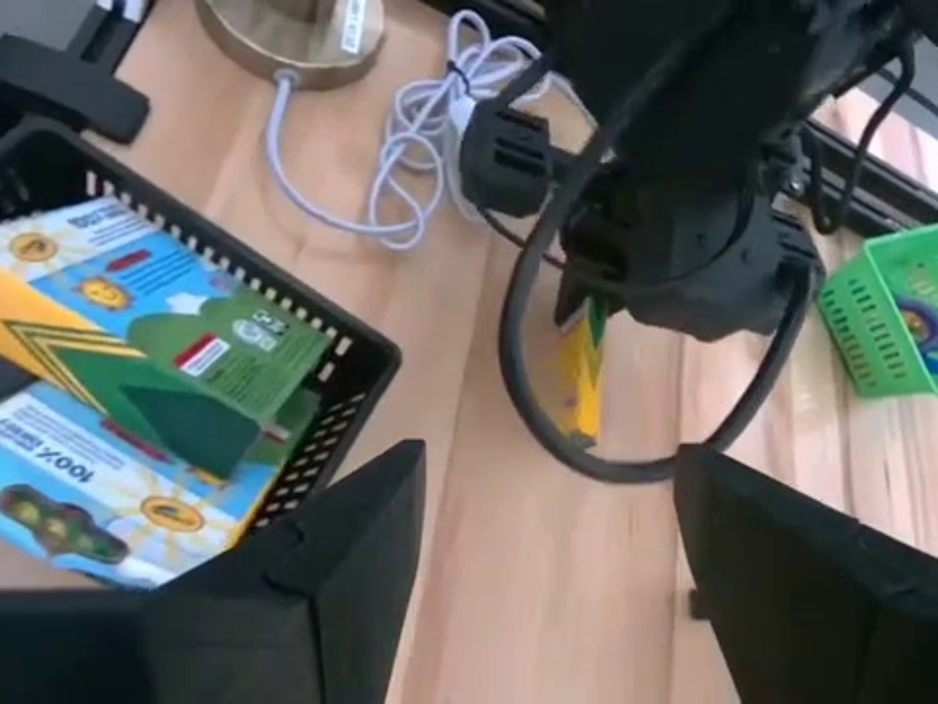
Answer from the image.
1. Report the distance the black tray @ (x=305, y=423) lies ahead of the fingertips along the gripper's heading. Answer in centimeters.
12.8
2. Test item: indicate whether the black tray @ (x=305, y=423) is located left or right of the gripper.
left
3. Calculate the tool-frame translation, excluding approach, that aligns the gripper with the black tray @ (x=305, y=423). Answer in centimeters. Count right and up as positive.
[-8.8, -5.7]
